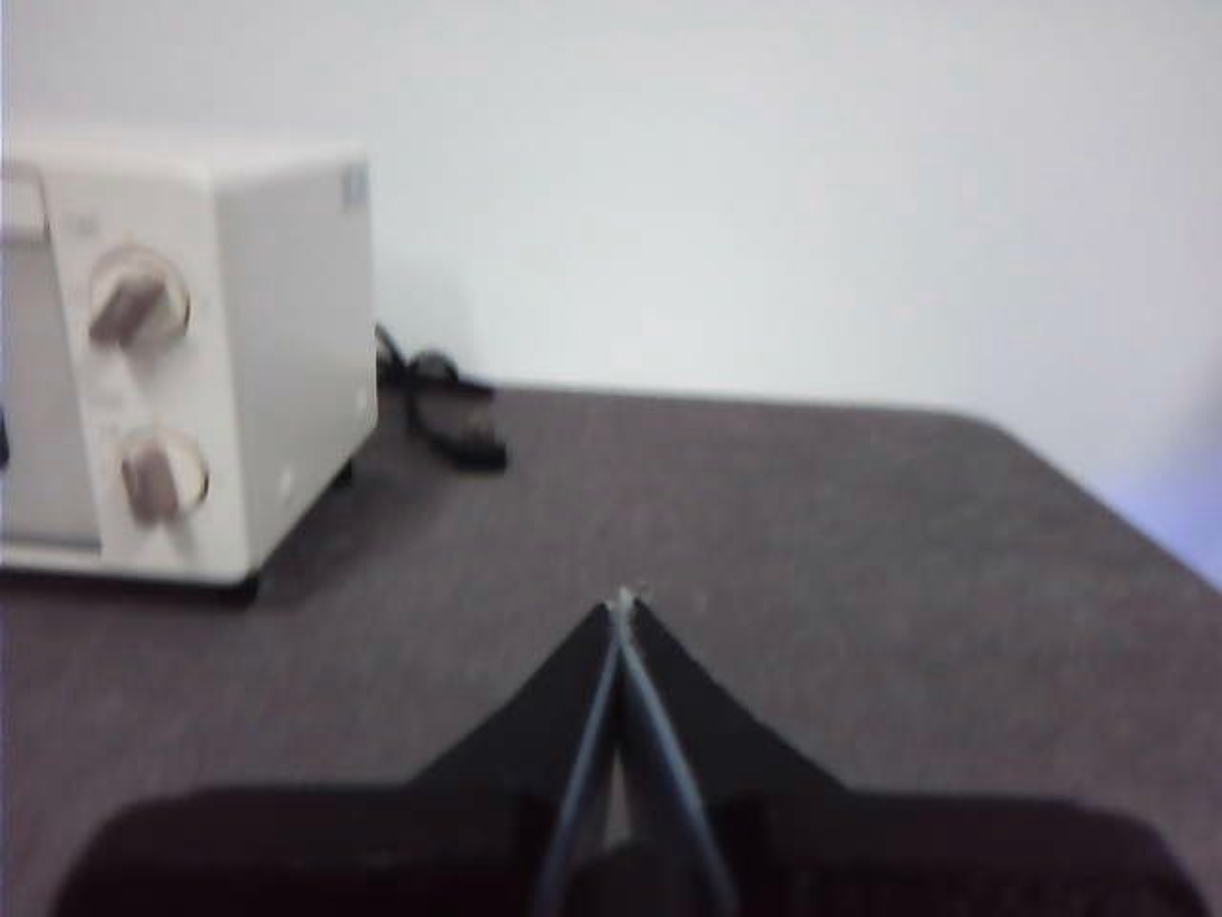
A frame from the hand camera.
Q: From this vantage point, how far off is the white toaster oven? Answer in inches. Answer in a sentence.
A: I'd estimate 13 inches.
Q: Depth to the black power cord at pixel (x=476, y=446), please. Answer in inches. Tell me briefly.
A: 24 inches.
